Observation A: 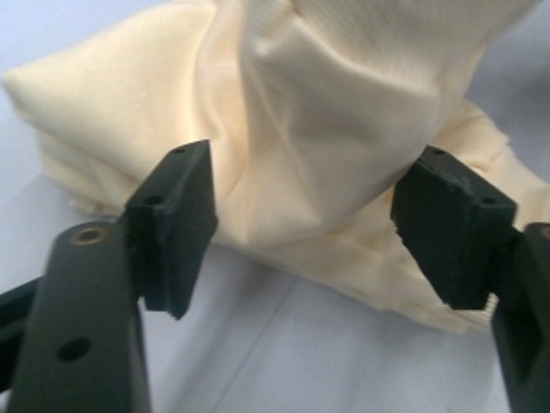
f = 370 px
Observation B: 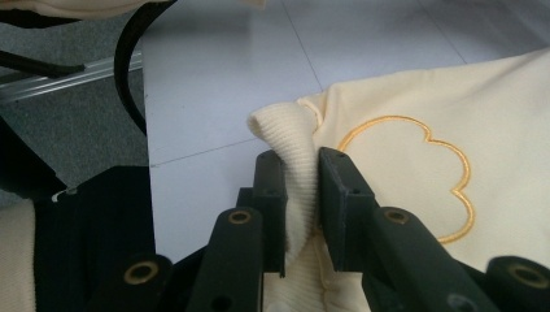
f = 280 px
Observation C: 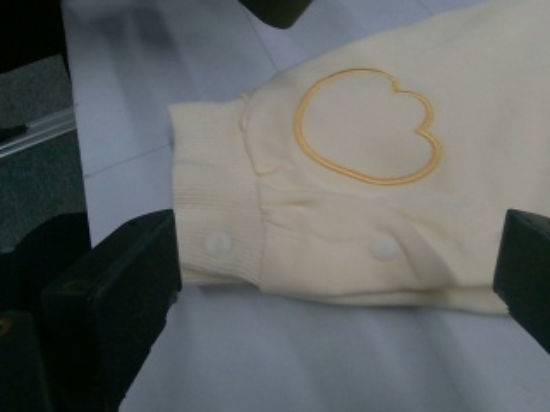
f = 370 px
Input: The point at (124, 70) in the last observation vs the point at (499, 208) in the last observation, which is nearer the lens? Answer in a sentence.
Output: Weighing the point at (124, 70) in the last observation against the point at (499, 208) in the last observation for camera distance, the nearer is the point at (499, 208) in the last observation.
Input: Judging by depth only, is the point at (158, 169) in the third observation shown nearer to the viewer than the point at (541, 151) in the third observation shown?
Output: No.
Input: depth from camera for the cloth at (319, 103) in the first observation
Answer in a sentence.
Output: The estimated depth of the cloth at (319, 103) in the first observation from the camera is 3 inches.
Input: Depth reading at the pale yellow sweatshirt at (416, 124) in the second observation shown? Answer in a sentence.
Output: The pale yellow sweatshirt at (416, 124) in the second observation shown has a depth from the camera of 5 inches.
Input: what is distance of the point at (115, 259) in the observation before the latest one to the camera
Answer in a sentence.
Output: The range from the camera to the point at (115, 259) in the observation before the latest one is 8 inches.
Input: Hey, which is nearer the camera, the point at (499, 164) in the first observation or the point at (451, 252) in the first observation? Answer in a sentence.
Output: Between the point at (499, 164) in the first observation and the point at (451, 252) in the first observation, the one that comes first in depth is the point at (451, 252) in the first observation.
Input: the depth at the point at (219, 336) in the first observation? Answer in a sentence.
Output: The distance from the camera to the point at (219, 336) in the first observation is 6 inches.
